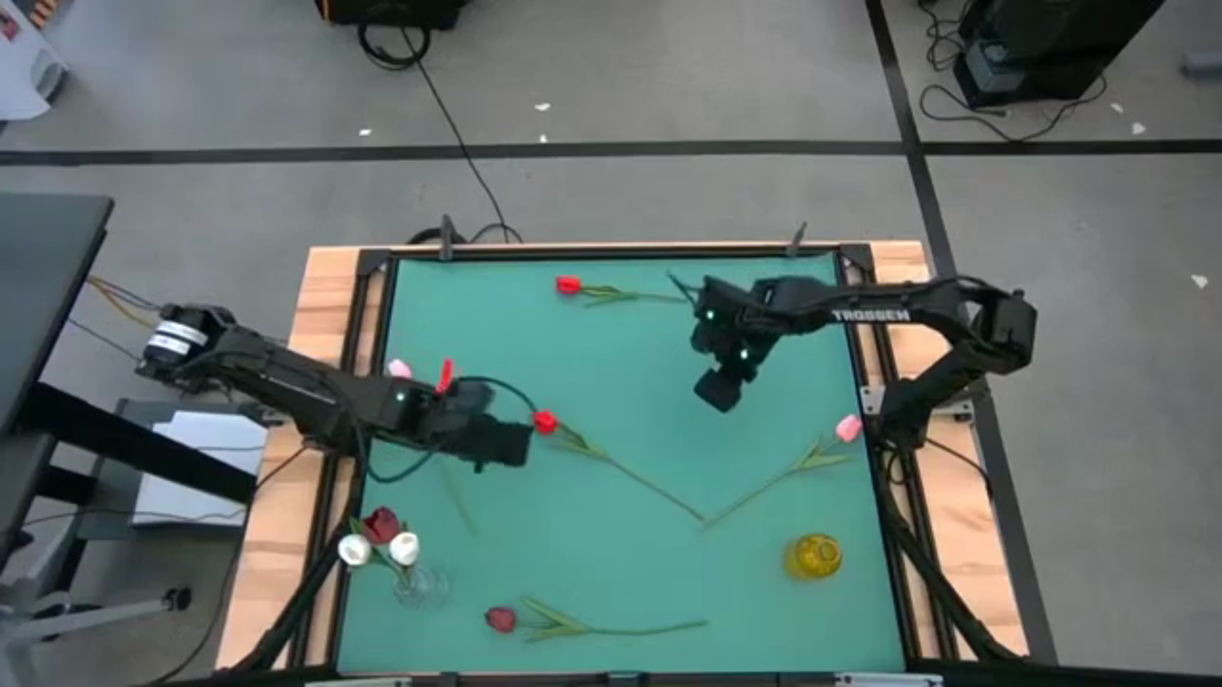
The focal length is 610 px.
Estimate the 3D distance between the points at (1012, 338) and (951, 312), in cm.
7.0
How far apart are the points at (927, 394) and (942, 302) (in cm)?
21.0
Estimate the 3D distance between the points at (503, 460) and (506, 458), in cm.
0.9
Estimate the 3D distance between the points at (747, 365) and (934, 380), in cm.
25.0
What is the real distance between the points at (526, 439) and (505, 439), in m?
0.03
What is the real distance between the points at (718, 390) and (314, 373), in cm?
53.5
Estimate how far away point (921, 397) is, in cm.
85.9
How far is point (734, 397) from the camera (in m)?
0.89
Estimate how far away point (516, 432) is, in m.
0.85
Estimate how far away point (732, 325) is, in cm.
87.3
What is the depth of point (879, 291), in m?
0.74
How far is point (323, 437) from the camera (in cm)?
88.3
